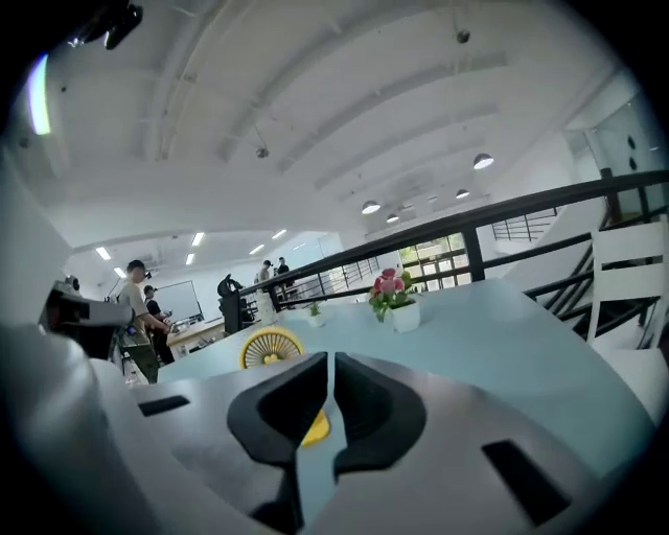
Query: Say the depth of the point at x=241, y=217. In meters, please.
Result: 2.5 m.
Query: Between the point at x=390, y=334 and the point at x=437, y=139, how far is it (meters)?
Result: 5.0 m.
Query: Would the point at x=326, y=181 be more than 2 m from the camera in this shot?
Result: Yes.
Query: What's the range from the camera to the point at x=445, y=158 (meters)?
Result: 3.5 m.
Query: Need depth of the point at x=401, y=199 from the camera. In meters, please.
Result: 5.2 m.
Query: Distance, the point at x=241, y=217 to the point at x=445, y=158 (meters)?
Result: 5.6 m.
Query: The point at x=326, y=181 and the point at x=401, y=199: distance (meters)?
Result: 2.9 m.
